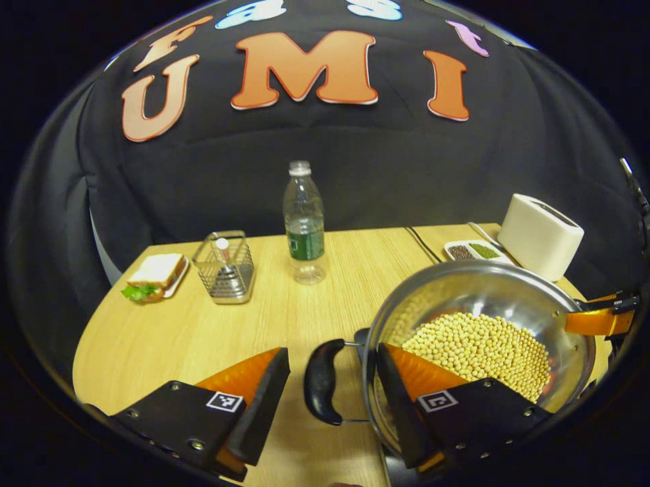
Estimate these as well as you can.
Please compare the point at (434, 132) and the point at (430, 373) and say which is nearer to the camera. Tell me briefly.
the point at (430, 373)
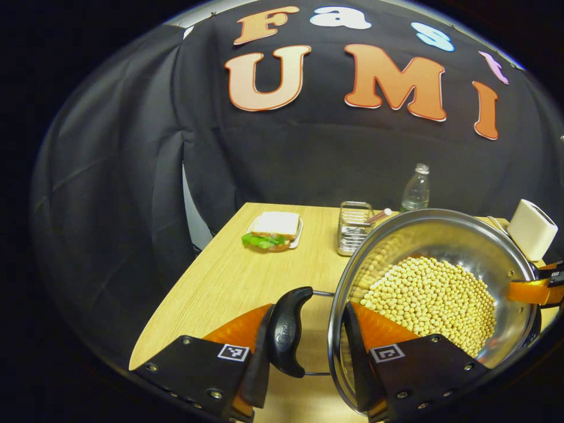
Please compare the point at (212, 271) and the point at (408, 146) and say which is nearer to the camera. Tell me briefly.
the point at (212, 271)
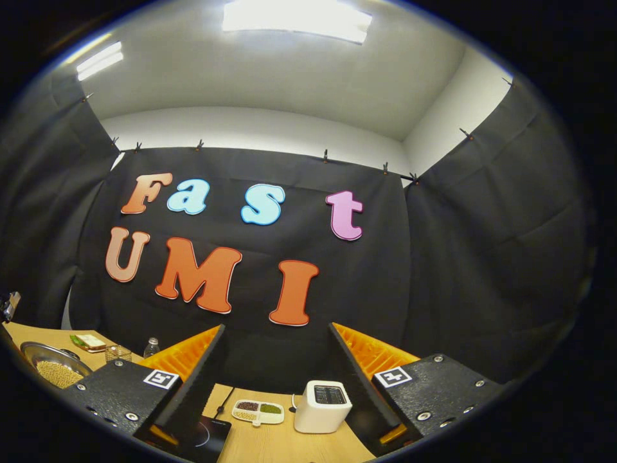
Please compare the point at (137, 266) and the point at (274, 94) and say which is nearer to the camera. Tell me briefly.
the point at (137, 266)
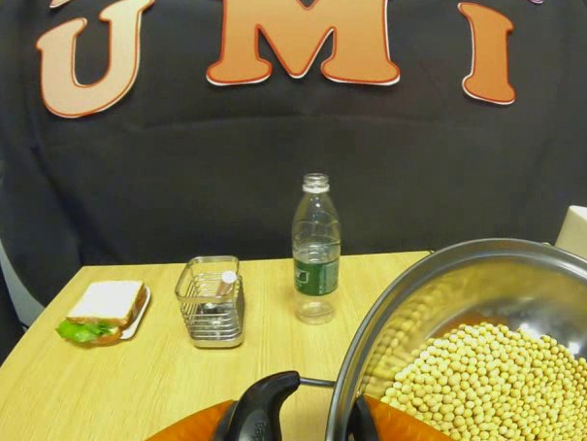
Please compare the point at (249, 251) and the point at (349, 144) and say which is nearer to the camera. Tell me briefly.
the point at (349, 144)
